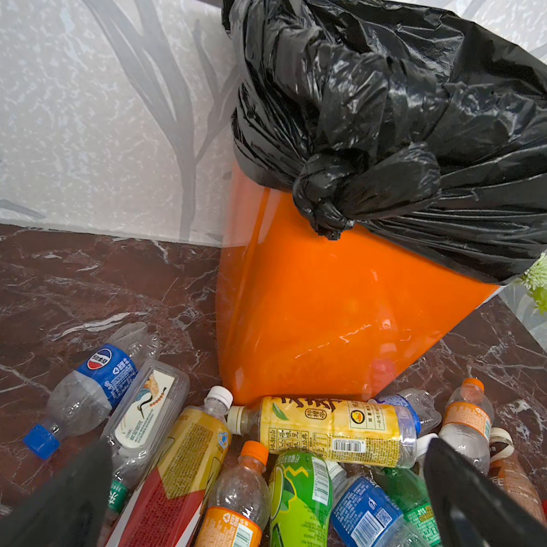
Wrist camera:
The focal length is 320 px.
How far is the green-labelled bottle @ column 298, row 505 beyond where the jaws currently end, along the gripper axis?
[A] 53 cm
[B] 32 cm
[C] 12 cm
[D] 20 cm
[C]
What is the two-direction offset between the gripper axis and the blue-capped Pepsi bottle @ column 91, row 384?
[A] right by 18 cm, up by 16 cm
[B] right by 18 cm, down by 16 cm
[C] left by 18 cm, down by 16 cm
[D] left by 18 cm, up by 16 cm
[C]
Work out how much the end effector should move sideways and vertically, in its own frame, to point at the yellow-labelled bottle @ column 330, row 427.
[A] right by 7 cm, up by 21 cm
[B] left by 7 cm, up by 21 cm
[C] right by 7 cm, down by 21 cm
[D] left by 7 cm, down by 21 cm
[C]
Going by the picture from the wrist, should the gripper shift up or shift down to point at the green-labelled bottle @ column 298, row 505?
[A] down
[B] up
[A]
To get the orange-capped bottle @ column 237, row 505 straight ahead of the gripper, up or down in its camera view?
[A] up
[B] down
[B]
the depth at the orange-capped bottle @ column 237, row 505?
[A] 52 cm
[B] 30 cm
[B]
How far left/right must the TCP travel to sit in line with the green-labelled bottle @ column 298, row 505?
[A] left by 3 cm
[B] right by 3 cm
[B]
